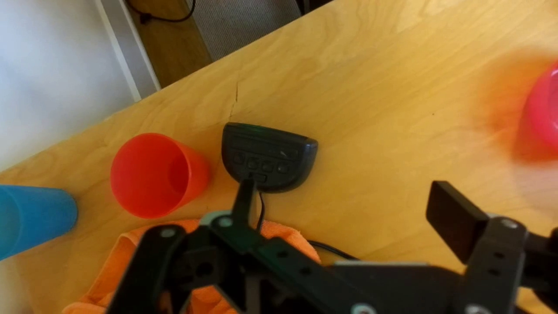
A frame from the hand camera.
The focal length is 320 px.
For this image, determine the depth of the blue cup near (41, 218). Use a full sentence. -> The blue cup near (41, 218) appears at a camera distance of 32.2 cm.
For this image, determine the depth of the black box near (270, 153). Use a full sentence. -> The black box near (270, 153) appears at a camera distance of 31.5 cm.
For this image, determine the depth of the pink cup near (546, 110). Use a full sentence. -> The pink cup near (546, 110) appears at a camera distance of 29.9 cm.
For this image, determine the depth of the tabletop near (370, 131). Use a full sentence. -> The tabletop near (370, 131) appears at a camera distance of 34.5 cm.
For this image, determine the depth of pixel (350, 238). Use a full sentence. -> Pixel (350, 238) appears at a camera distance of 34.3 cm.
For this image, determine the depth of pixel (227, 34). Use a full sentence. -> Pixel (227, 34) appears at a camera distance of 116.3 cm.
